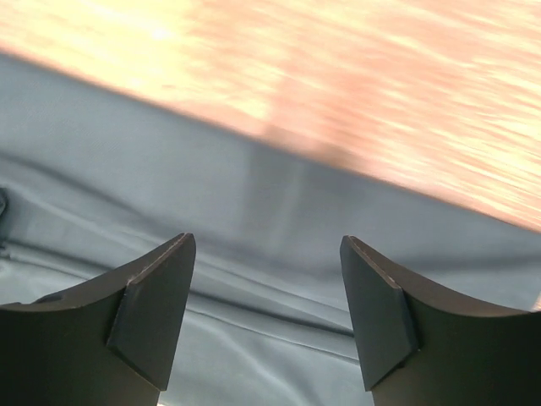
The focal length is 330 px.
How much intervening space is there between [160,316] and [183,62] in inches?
6.65

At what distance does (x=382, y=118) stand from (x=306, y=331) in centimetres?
15.7

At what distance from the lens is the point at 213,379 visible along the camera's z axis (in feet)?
0.863

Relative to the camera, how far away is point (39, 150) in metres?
0.245

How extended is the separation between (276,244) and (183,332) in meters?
0.107

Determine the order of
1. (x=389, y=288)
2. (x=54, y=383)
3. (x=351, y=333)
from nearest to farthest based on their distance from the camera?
(x=54, y=383) < (x=389, y=288) < (x=351, y=333)

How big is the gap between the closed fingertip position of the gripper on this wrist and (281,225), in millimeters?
78

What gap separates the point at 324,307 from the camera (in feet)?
0.773

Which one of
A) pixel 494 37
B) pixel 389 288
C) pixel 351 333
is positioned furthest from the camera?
pixel 351 333

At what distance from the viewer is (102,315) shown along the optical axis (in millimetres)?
70

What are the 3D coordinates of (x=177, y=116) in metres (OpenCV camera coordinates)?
(-0.063, -0.058, 0.221)

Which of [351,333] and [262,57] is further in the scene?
[351,333]

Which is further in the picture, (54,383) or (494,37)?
(494,37)

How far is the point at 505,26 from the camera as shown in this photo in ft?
0.599

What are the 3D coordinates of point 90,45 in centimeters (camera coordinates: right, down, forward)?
(-12.2, -10.6, 22.1)

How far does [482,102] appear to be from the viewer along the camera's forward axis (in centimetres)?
19.2

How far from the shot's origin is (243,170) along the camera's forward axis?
223 mm

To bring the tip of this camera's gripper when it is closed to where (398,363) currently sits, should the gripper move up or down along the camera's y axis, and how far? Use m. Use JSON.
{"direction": "down", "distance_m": 0.022}

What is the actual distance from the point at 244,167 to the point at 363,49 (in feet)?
0.338

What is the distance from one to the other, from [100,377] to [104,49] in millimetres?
218

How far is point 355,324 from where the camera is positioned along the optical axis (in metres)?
0.125

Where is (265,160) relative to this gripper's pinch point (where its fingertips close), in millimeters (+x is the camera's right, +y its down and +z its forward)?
(-1, -46, 70)

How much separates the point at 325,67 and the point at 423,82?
0.059 metres

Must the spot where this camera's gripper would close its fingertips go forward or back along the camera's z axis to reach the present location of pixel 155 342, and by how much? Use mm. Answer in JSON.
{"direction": "back", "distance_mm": 48}

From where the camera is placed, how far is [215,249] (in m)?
0.239

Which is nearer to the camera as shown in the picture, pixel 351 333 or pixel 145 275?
pixel 145 275

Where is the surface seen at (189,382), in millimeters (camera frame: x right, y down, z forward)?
(-67, 147, 267)
